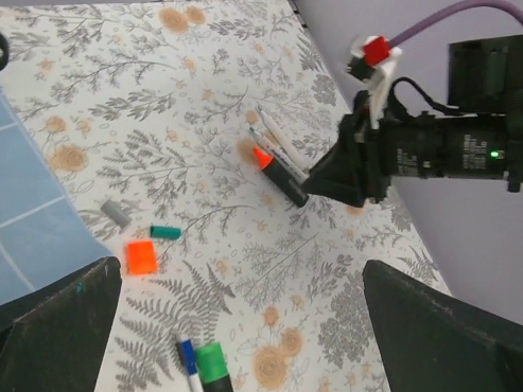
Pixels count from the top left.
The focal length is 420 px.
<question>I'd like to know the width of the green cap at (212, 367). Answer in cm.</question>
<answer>2.6</answer>
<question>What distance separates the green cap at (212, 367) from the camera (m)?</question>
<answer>0.399</answer>
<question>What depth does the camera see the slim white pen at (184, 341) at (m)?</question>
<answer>0.395</answer>
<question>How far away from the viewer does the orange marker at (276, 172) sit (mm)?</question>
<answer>535</answer>
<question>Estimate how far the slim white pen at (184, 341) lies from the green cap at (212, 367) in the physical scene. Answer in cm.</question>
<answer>3.8</answer>
